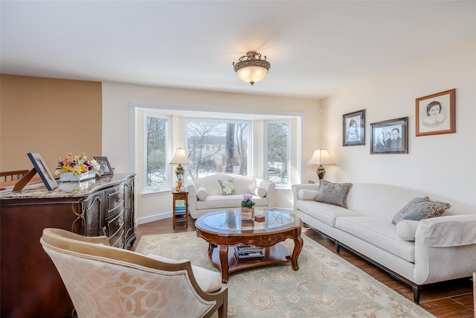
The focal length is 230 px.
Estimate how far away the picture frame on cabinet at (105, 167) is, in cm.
309.8
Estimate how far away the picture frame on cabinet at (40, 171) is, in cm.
173.6
